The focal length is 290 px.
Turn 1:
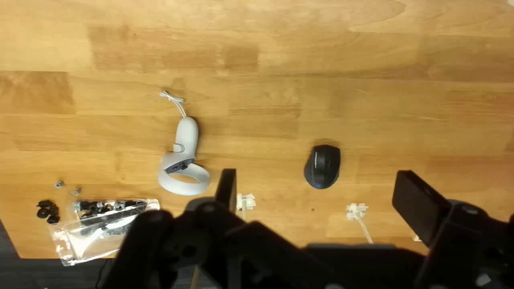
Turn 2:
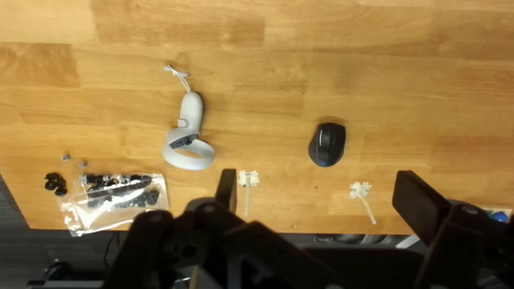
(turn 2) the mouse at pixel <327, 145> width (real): 66 millimetres
